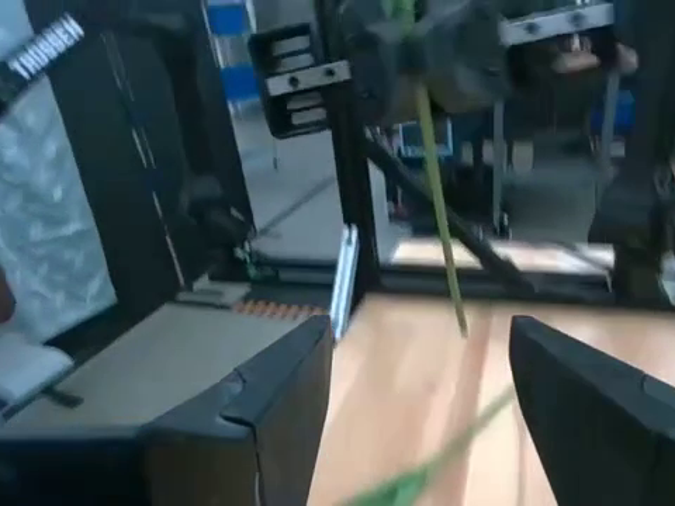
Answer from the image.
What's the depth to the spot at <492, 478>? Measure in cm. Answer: Approximately 36.6 centimeters.
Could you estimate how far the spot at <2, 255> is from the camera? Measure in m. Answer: Somewhere near 1.769 meters.
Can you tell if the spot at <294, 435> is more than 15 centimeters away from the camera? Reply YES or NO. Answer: NO
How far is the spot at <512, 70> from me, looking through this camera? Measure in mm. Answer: Estimated at 233 millimeters.
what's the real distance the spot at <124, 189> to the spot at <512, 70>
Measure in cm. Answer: Best guess: 230.6 centimeters.
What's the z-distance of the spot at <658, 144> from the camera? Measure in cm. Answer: Its depth is about 45.6 centimeters.
